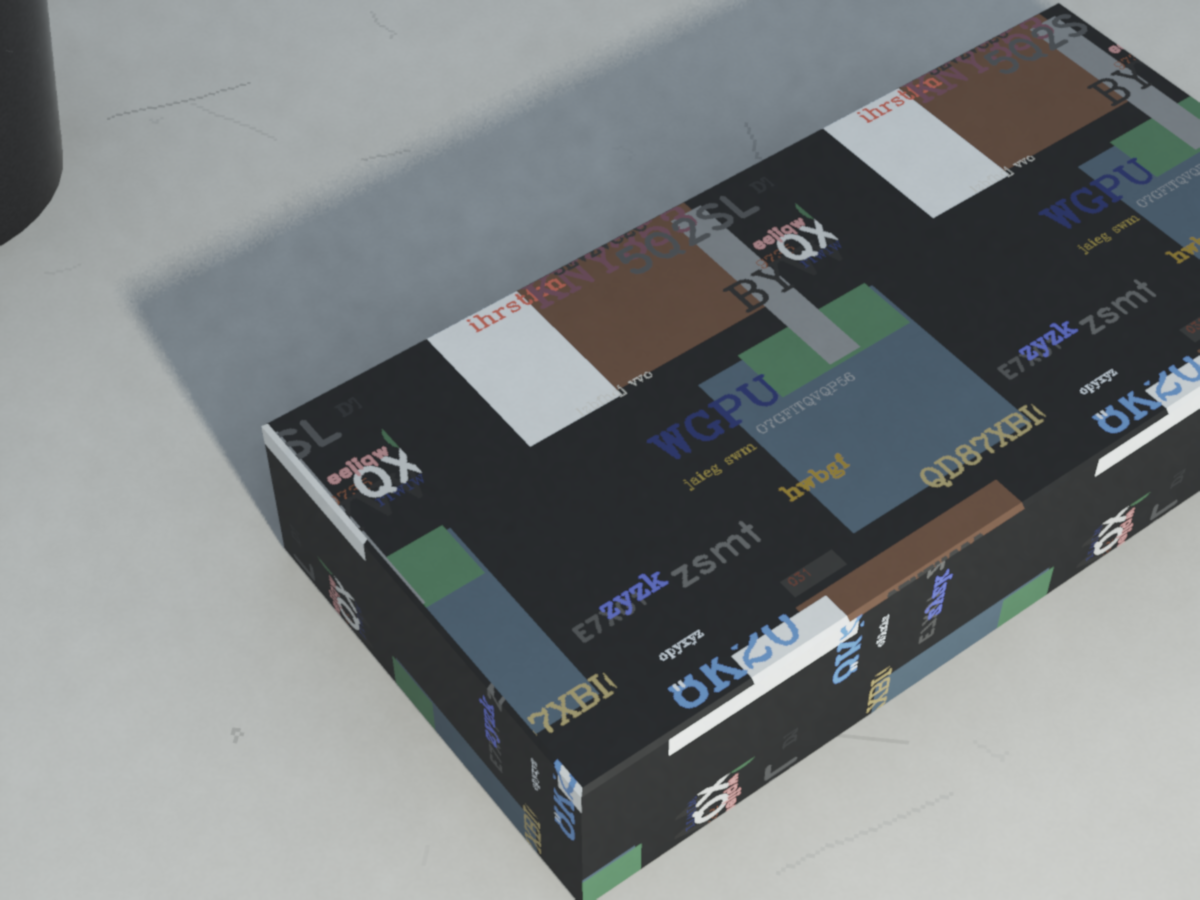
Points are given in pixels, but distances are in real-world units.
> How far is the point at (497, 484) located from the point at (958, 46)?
Estimated: 181mm.
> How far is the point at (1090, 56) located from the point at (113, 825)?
Estimated: 229mm.
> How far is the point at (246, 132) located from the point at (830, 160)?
Estimated: 130mm.
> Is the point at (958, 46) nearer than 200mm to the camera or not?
No.
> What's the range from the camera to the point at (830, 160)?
The depth is 394mm.
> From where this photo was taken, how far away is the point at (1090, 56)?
Depth: 413mm.
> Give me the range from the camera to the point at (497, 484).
345mm.
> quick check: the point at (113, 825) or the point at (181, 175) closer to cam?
The point at (113, 825).
